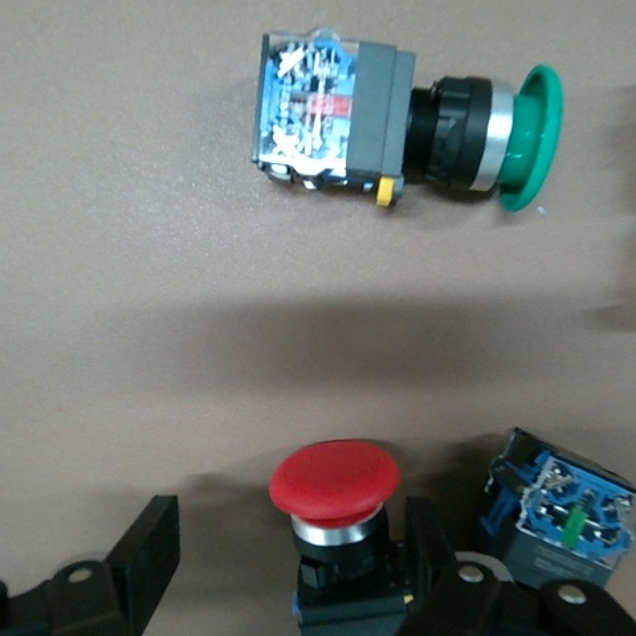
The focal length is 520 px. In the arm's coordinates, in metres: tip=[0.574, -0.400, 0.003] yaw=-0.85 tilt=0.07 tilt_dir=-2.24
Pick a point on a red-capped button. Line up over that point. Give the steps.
Red-capped button: pixel (329, 484)
Where the gripper would land: (291, 517)
Offset right in the image ≈ 0.012 m
Offset up in the image ≈ 0.016 m
Image right, in the arm's axes = (cos(yaw), sin(yaw)) = (cos(-0.85), sin(-0.85)) = (0.660, -0.751)
Image up, in the arm's axes = (-sin(yaw), cos(yaw)) = (0.751, 0.660)
Move = offset right × image right + offset up × image up = 0.012 × (0.660, -0.751) + 0.016 × (0.751, 0.660) = (0.020, 0.002) m
Target = tip + move = (0.574, -0.400) + (0.020, 0.002) = (0.594, -0.398) m
Distance to move = √(0.020² + 0.002²) = 0.02010 m
Lined up before the move (within 0.02 m)? 0.02010 ≥ 0.02, so no
